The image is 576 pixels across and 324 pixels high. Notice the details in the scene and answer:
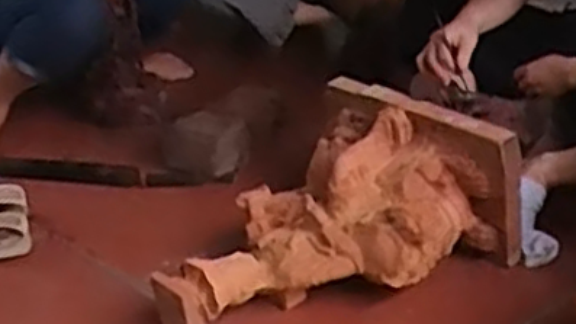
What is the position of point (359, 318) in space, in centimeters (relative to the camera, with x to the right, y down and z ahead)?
(10.2, 22.7, 136.8)

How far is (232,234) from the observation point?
1.523m

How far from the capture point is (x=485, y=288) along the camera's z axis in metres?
1.371

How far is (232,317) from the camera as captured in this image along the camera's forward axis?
135.3 centimetres

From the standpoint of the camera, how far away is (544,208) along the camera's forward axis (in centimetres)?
149.7

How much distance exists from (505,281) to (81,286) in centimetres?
62.5

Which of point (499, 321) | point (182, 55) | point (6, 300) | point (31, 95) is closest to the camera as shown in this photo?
point (499, 321)

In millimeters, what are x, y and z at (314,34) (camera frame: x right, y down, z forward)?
(60, -285, 2155)

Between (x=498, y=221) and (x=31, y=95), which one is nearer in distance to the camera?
(x=498, y=221)

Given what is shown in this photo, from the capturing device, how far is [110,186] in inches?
66.44

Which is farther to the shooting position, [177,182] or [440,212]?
[177,182]

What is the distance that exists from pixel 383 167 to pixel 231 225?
0.288m

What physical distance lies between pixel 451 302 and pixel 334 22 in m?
0.951

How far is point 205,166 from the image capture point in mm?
1687

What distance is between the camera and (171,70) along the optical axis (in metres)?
2.092

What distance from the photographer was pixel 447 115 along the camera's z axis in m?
1.419

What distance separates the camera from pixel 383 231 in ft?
4.212

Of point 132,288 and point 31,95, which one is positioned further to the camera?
point 31,95

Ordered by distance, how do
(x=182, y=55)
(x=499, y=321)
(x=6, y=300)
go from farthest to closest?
(x=182, y=55) > (x=6, y=300) > (x=499, y=321)

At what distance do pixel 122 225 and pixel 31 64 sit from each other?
1.211 ft

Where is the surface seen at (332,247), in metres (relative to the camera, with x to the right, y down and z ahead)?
(0.062, 0.117, 1.304)

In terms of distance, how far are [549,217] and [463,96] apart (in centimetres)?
24.0

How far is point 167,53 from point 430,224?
94.4 cm
